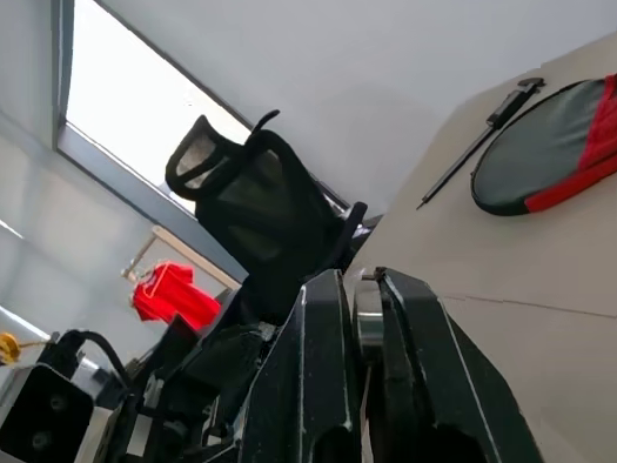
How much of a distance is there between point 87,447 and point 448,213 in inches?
18.72

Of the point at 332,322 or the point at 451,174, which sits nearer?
the point at 332,322

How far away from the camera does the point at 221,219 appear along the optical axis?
1.243 meters

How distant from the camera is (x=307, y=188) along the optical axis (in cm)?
109.6

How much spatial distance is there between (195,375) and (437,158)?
1.906 ft

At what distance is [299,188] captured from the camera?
43.69 inches

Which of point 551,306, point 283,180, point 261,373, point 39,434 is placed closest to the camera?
point 261,373

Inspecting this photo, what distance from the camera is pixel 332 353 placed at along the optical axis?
6.7 centimetres

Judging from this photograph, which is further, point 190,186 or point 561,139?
point 190,186

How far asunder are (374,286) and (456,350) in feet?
0.071

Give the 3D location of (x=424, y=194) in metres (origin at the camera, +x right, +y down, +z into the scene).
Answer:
(0.171, -0.054, 0.679)

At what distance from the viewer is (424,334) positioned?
0.070 meters

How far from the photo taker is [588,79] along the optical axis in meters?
0.470

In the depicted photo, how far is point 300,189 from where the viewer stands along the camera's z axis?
1111 mm

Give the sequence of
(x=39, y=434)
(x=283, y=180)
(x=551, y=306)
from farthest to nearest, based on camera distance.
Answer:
(x=283, y=180) > (x=551, y=306) > (x=39, y=434)

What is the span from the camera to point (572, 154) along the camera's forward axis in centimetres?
40.3

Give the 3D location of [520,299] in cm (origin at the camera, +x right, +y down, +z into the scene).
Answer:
(16.8, 5.4, 36.6)

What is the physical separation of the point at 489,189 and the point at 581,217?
0.122 m

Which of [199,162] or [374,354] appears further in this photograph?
[199,162]

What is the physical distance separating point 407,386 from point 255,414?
0.83 inches

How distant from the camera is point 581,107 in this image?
17.56 inches

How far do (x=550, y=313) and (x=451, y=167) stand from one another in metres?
0.350

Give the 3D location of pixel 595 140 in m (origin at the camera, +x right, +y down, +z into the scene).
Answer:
(0.247, -0.078, 0.396)
